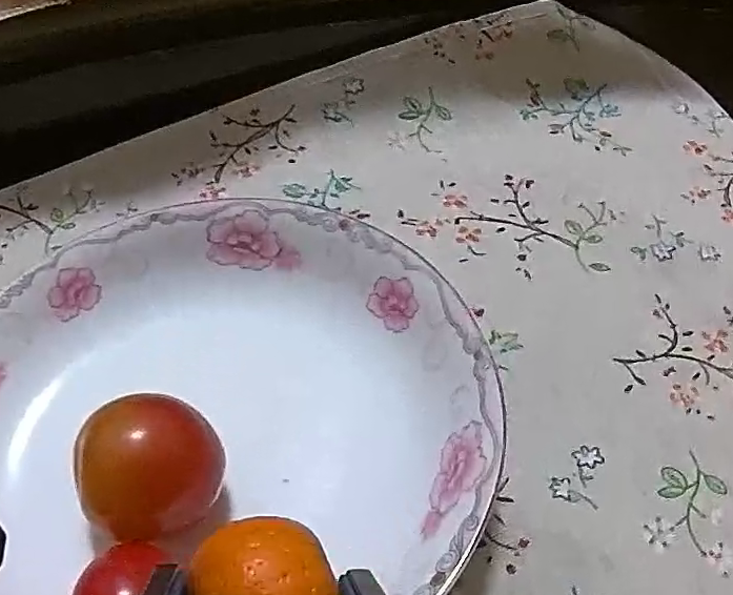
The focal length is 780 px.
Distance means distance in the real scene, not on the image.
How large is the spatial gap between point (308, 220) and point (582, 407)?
0.110 m

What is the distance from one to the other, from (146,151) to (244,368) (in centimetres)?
13.7

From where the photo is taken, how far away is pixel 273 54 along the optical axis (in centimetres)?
34.6

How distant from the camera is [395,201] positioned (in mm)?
320

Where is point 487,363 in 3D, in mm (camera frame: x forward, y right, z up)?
(217, 34, -18)

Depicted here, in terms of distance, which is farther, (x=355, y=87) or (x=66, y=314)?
(x=355, y=87)

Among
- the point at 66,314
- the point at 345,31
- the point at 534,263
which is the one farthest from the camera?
the point at 345,31

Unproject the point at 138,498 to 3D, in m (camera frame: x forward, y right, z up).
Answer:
(0.193, -0.059, -0.052)

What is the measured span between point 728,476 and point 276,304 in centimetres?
16.1

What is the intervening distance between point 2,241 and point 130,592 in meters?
0.211

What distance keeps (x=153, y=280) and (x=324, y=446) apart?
0.092 m

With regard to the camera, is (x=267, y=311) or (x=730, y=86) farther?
(x=730, y=86)

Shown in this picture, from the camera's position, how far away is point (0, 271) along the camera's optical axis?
0.314 m

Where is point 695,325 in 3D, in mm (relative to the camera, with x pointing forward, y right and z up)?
(265, 119, -7)

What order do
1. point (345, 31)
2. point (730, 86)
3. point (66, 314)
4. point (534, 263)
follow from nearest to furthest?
point (66, 314), point (534, 263), point (345, 31), point (730, 86)

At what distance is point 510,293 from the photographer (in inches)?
11.10

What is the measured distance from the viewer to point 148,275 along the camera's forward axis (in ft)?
0.904

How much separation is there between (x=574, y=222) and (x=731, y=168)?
8.7 cm

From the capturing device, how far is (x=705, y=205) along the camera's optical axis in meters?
0.305

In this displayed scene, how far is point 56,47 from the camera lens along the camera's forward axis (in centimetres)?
33.4

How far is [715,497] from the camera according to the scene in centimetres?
21.9

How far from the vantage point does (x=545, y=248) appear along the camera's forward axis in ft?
0.970

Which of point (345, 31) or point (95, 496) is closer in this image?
point (95, 496)
